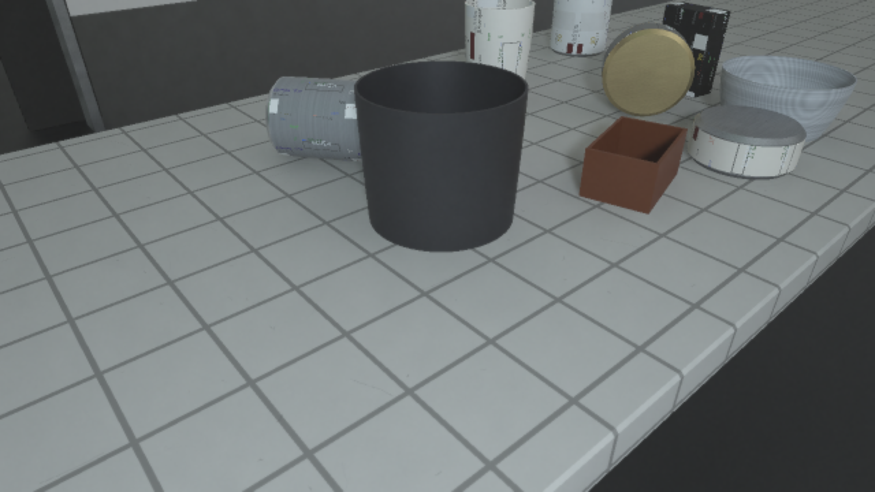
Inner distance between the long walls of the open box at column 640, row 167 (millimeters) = 48
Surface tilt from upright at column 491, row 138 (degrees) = 2
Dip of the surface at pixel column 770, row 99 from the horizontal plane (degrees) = 81
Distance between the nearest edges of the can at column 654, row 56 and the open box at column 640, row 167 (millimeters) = 109
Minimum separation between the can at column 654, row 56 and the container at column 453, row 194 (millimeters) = 205
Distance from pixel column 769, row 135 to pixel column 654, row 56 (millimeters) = 147
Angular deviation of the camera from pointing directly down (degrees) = 58
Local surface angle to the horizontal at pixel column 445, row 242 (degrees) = 87
